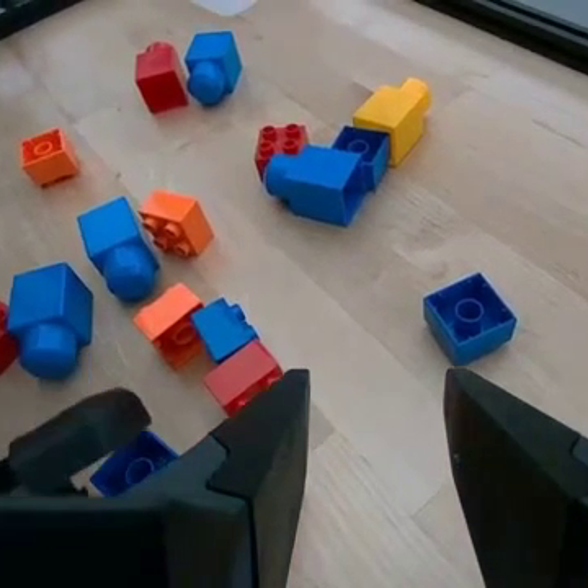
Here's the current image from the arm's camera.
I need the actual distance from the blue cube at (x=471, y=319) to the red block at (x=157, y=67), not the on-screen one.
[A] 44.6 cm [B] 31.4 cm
B
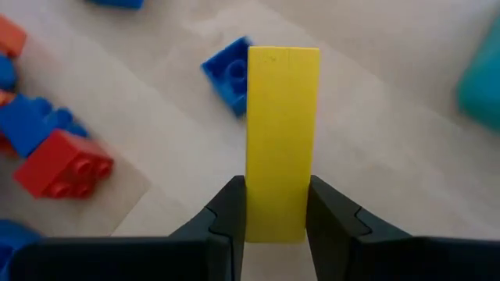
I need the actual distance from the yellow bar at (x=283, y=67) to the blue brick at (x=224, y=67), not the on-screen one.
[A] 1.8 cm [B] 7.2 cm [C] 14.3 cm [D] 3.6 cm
B
